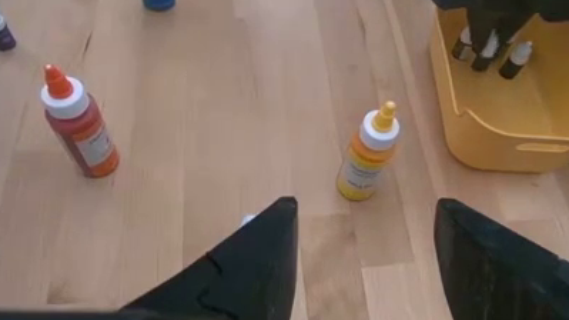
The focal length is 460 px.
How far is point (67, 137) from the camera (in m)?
0.332
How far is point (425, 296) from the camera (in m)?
0.371
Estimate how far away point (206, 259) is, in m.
0.075
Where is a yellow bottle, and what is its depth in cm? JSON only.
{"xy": [370, 152], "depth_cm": 34.3}
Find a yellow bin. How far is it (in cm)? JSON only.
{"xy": [528, 122], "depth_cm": 47.8}
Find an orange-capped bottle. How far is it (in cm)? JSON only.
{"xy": [72, 109], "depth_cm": 31.4}
